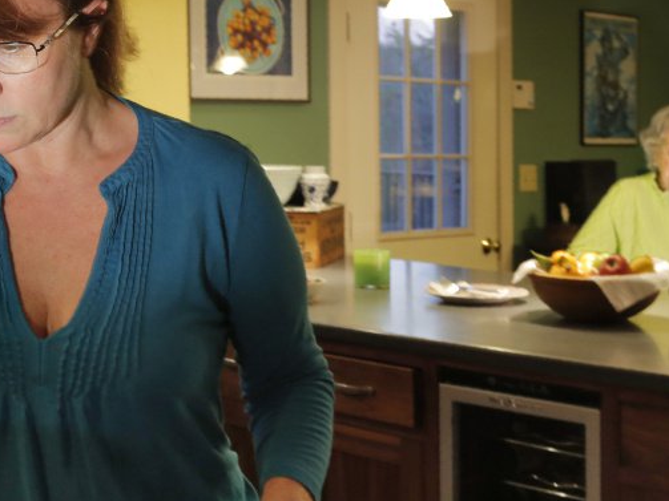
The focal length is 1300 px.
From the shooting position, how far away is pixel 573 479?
287 centimetres

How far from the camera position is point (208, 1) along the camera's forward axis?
4.87m

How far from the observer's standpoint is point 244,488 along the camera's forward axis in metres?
1.31

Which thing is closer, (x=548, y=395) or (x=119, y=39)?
(x=119, y=39)

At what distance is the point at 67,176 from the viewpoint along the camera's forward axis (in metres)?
1.24

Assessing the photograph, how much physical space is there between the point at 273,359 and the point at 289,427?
73 millimetres

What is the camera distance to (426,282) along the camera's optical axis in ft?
13.1

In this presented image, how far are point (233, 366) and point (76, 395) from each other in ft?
7.26

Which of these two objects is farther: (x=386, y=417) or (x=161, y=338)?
(x=386, y=417)

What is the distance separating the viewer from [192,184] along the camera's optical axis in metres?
1.22

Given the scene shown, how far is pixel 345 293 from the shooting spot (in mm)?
3739

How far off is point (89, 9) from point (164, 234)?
0.71ft

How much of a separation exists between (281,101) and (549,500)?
2.69 meters

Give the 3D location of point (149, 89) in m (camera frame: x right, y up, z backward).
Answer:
(-0.66, 0.58, -4.61)

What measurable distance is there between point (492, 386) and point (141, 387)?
1.75 meters

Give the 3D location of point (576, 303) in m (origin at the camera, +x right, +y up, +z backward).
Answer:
(0.57, -0.13, -3.13)

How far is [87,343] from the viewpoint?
1.17 meters

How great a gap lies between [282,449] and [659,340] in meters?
1.90

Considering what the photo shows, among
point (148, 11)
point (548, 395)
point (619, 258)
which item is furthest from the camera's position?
point (148, 11)

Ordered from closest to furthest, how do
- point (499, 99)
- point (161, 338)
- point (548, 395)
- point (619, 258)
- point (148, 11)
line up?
point (161, 338)
point (548, 395)
point (619, 258)
point (148, 11)
point (499, 99)

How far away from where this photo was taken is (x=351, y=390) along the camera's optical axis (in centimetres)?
306

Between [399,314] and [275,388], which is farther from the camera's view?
[399,314]

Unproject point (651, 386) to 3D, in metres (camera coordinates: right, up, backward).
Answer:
(0.61, -0.26, -2.56)
